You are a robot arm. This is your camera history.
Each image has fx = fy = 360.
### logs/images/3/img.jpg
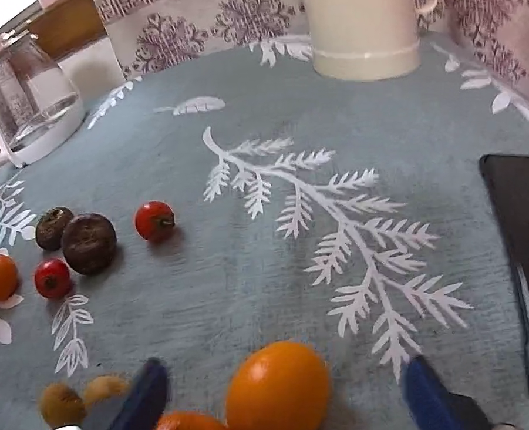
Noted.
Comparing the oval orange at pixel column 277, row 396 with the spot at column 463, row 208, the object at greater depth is the spot at column 463, row 208.
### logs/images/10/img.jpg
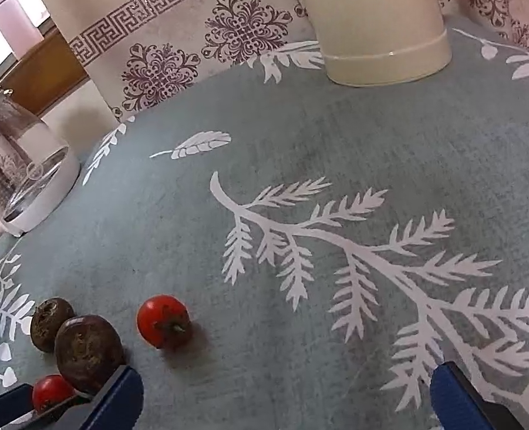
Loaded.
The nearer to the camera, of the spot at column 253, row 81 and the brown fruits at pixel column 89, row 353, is the brown fruits at pixel column 89, row 353.
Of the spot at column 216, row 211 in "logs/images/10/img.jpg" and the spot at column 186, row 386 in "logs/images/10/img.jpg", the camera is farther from the spot at column 216, row 211 in "logs/images/10/img.jpg".
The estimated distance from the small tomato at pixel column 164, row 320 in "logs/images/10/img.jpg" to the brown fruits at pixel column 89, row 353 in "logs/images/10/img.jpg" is 0.05 m.
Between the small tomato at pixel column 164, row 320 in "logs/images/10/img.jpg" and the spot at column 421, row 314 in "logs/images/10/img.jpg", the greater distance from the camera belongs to the small tomato at pixel column 164, row 320 in "logs/images/10/img.jpg".
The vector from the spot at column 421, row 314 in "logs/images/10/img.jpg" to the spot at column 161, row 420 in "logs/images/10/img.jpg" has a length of 0.12 m.
